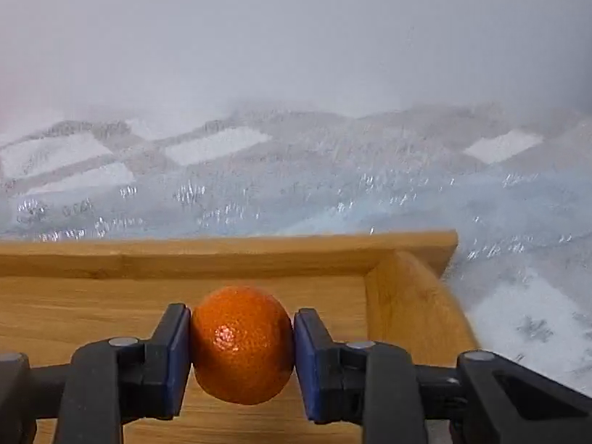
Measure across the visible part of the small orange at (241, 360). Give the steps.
Actual span ≈ 3.0 cm
Endpoints: (241, 286), (241, 404)
Span in the image = 404 - 286 = 118 px
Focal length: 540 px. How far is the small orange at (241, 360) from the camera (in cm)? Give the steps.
Distance from the camera = focal length · actual span / span in the image = 540 · 3.0 / 118 = 13.7 cm
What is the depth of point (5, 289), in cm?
26.4
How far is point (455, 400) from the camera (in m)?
0.08
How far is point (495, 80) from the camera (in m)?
0.49
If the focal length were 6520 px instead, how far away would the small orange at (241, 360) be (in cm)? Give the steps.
Distance from the camera = focal length · actual span / span in the image = 6520 · 3.0 / 118 = 165.8 cm
